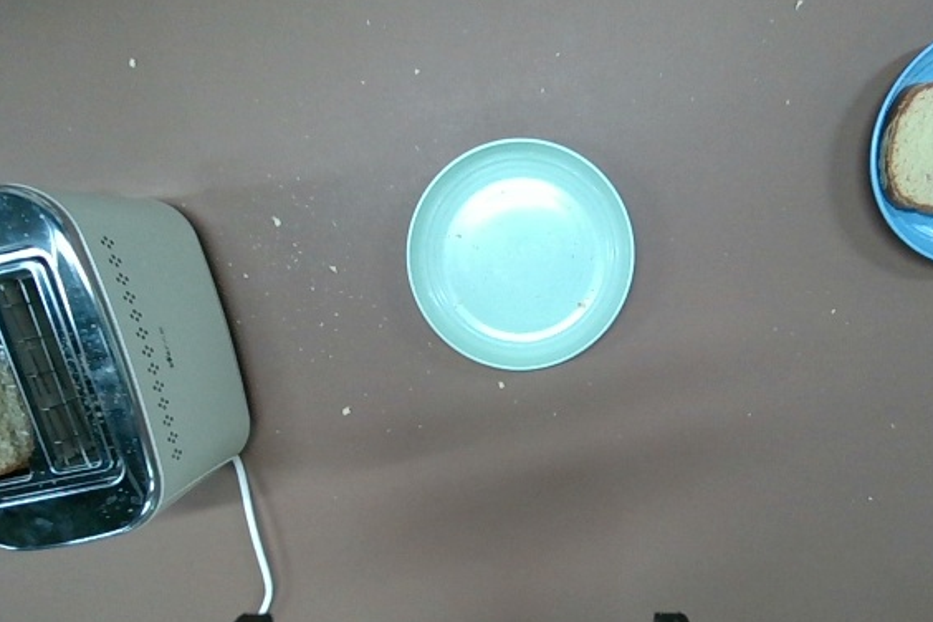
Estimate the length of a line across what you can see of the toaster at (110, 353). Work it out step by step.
Real size ≈ 24.7 cm
Opposite edges: (110, 197), (110, 535)
Apparent size = 535 - 197 = 338 px
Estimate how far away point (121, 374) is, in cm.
43.1
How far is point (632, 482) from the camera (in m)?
0.63
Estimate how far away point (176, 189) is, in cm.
57.4
